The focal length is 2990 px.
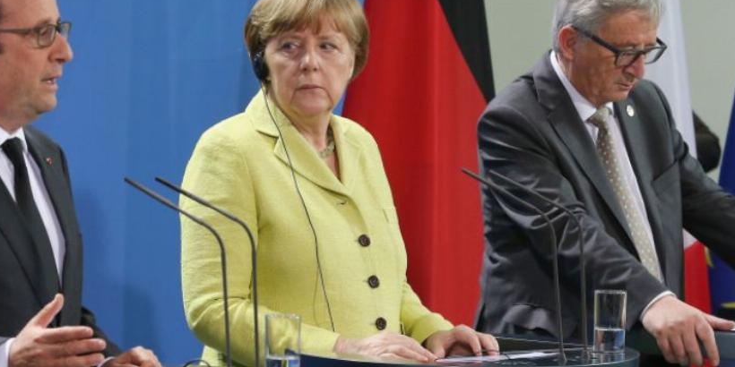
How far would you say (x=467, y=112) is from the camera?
907cm

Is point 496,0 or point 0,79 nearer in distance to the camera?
point 0,79

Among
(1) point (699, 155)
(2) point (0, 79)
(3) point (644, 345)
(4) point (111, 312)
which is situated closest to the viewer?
(2) point (0, 79)

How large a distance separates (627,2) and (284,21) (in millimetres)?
1119

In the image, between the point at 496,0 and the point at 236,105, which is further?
the point at 496,0

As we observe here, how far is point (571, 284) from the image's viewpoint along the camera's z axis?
22.4 feet

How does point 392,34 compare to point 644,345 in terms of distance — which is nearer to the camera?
point 644,345

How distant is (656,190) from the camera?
7.42m

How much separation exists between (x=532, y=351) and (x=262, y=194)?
0.64 m

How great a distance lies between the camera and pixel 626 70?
23.1ft

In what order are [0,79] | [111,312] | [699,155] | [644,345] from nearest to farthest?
[0,79] → [644,345] → [111,312] → [699,155]

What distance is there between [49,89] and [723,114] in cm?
645

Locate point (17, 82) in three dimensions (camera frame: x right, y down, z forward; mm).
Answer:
(-607, -175, 5187)

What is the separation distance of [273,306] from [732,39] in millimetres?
5553

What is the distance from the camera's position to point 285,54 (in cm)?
636

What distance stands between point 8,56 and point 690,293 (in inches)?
191

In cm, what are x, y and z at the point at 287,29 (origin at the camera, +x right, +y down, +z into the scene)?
(-17, -33, 634)

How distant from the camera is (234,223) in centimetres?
597

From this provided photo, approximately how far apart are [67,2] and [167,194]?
678mm

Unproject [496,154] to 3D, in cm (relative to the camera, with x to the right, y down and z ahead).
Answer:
(30, -7, 707)

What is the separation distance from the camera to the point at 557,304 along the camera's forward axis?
563cm

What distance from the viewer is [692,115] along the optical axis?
9.90m

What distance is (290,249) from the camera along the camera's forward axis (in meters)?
6.13
